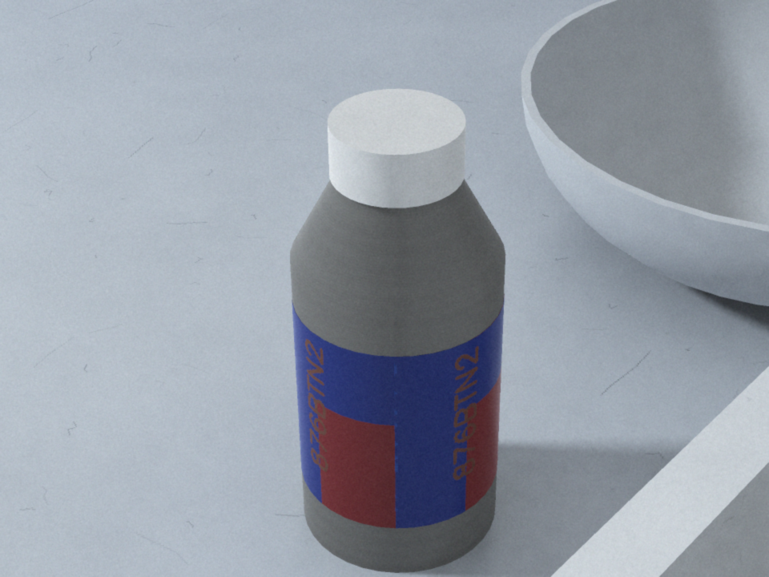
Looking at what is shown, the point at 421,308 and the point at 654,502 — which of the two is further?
the point at 421,308

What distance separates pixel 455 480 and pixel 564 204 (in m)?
0.175

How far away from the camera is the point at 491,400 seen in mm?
355

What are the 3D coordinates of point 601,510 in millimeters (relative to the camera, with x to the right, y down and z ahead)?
(56, 57, 386)

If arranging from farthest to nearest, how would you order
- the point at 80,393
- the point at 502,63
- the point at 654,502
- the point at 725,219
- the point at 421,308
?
the point at 502,63 > the point at 80,393 > the point at 725,219 > the point at 421,308 > the point at 654,502

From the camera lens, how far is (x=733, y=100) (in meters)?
0.536

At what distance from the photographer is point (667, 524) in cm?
21.0

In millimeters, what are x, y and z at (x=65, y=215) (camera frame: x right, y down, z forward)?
(-108, -24, 507)

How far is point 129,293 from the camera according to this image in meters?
0.469

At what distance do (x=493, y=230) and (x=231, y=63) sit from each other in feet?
0.925

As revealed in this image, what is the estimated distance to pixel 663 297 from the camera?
1.522 feet

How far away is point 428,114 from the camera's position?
12.91 inches

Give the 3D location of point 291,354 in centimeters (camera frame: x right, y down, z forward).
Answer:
(-2.7, 1.9, 44.2)

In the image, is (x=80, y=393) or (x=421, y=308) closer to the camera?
(x=421, y=308)

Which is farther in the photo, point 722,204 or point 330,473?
point 722,204

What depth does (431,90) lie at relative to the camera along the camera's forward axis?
22.84 inches

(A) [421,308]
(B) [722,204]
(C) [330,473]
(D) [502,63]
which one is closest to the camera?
(A) [421,308]

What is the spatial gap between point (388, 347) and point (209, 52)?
308 millimetres

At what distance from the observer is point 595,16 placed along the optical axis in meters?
0.516

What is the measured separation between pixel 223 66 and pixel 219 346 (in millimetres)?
187

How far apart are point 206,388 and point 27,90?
0.677 feet

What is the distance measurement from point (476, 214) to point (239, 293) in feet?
0.493

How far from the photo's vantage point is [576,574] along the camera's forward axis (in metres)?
0.203
